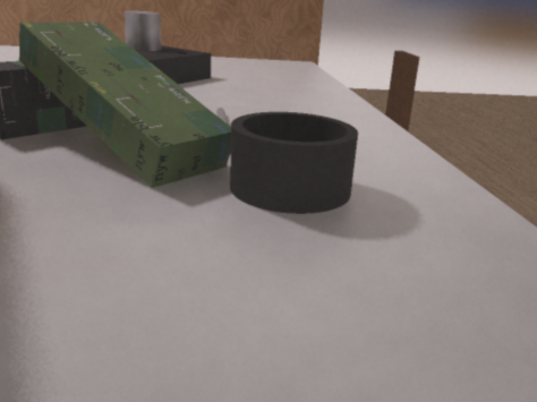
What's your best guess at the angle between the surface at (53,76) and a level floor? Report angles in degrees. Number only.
90
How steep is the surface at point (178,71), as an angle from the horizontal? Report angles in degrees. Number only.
90
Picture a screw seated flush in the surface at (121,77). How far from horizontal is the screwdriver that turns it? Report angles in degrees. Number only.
71
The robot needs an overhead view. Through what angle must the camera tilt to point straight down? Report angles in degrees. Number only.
67
